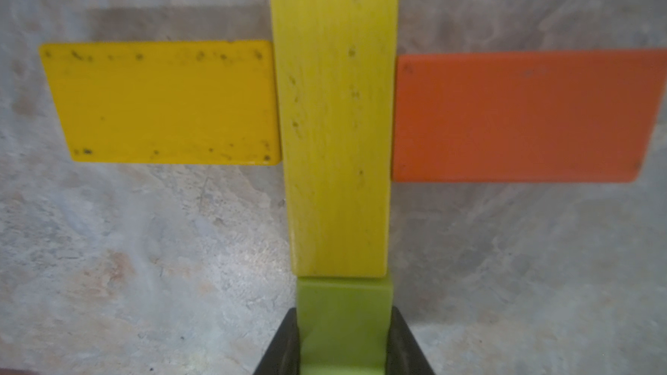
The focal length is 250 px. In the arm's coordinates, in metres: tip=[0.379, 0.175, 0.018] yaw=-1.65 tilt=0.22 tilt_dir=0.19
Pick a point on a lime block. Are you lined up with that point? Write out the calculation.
Lime block: pixel (344, 328)
Spot straight below the gripper: (342, 318)
Error right in the picture ≈ 0.001 m
Error up in the picture ≈ 0.009 m (measured in the arm's xy plane; from this camera angle, the point appears below the landing spot)
Picture right, in the arm's axes = (cos(yaw), sin(yaw)) = (cos(-1.65), sin(-1.65)) = (-0.079, -0.997)
Picture up, in the arm's axes = (-sin(yaw), cos(yaw)) = (0.997, -0.079)
Move = error right × picture right + error up × picture up = 0.001 × (-0.079, -0.997) + 0.009 × (0.997, -0.079) = (0.009, -0.002) m
New position = tip + move = (0.379, 0.175) + (0.009, -0.002) = (0.388, 0.173) m
Length of the move = √(0.009² + (-0.002)²) = 0.009 m
Lined up (within 0.02 m)? 0.009 < 0.02, so yes
